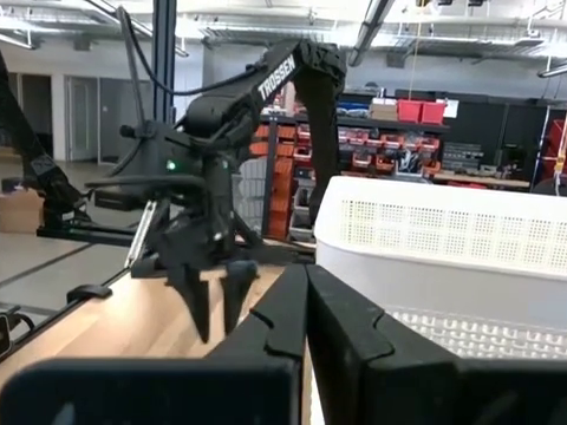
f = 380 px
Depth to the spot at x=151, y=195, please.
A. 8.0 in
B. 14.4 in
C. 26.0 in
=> B. 14.4 in
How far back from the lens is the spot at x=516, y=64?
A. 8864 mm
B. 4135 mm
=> B. 4135 mm
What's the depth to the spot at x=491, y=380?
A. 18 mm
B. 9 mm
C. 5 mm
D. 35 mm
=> D. 35 mm
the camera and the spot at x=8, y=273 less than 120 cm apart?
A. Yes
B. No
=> B. No
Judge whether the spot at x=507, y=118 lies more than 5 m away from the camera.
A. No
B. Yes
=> A. No
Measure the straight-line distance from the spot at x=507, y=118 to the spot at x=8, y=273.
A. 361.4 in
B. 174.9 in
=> B. 174.9 in
